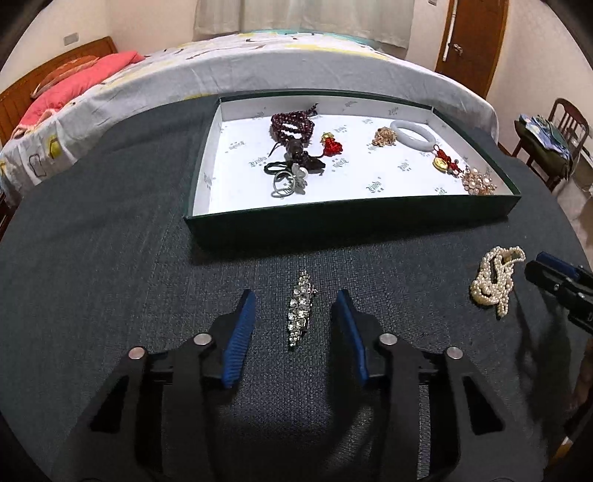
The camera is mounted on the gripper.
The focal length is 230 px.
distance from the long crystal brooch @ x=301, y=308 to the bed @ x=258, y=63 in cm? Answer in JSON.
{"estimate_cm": 47.2}

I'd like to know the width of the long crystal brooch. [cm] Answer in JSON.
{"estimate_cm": 1.2}

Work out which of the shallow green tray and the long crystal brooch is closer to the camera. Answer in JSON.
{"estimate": "long crystal brooch"}

